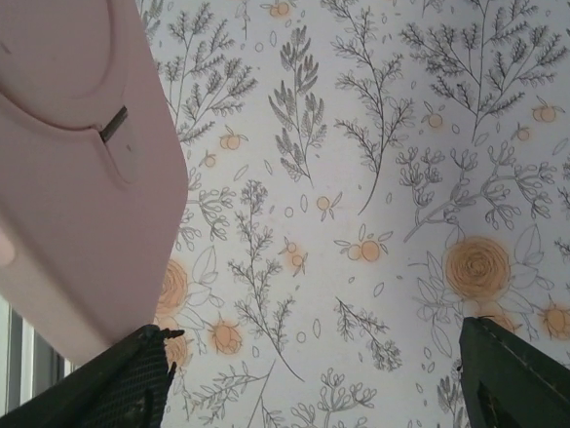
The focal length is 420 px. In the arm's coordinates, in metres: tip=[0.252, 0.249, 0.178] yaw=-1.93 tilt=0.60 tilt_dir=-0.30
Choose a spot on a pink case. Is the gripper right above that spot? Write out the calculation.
Pink case: pixel (25, 62)
Spot straight below the gripper: (335, 295)
Error right in the picture ≈ -0.046 m
Error up in the picture ≈ 0.051 m
Picture right, in the arm's axes = (cos(yaw), sin(yaw)) = (cos(-1.93), sin(-1.93)) = (-0.352, -0.936)
Picture up, in the arm's axes = (-sin(yaw), cos(yaw)) = (0.936, -0.352)
Move = error right × picture right + error up × picture up = -0.046 × (-0.352, -0.936) + 0.051 × (0.936, -0.352) = (0.064, 0.025) m
Goal = tip + move = (0.252, 0.249) + (0.064, 0.025) = (0.316, 0.274) m
Length of the move = √(0.064² + 0.025²) = 0.069 m
Lined up (within 0.02 m)? 0.069 ≥ 0.02, so no
